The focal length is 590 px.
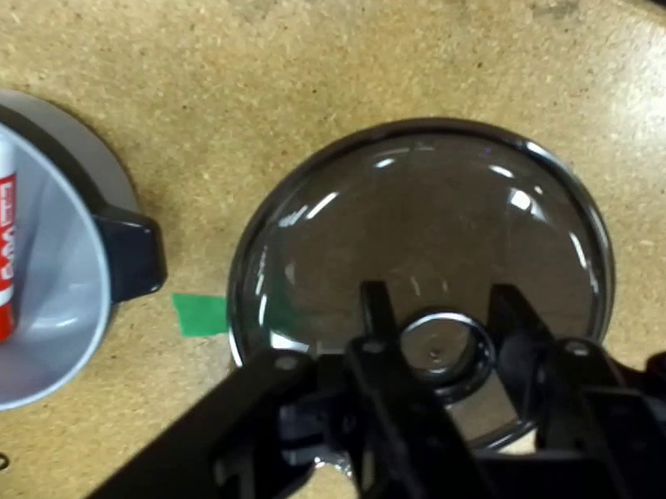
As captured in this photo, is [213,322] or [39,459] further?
[39,459]

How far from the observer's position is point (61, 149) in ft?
0.713

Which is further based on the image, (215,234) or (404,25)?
(215,234)

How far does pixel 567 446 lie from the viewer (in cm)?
10.8

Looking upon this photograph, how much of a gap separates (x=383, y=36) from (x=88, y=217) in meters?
0.134

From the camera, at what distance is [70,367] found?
235mm

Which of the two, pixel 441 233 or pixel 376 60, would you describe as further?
pixel 376 60

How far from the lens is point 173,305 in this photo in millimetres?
287

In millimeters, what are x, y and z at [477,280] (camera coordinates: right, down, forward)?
(42, 9, 173)

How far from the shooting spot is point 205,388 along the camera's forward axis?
12.00 inches

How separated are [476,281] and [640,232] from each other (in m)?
0.141

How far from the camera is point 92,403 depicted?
1.009 ft

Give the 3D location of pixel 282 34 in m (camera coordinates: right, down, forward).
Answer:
(-0.021, -0.087, 0.241)

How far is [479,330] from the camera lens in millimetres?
170

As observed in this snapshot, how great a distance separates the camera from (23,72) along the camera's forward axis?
247 mm

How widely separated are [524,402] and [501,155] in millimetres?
68

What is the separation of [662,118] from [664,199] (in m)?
0.037

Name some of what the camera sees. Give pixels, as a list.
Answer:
- dark see-through lid [416,217]
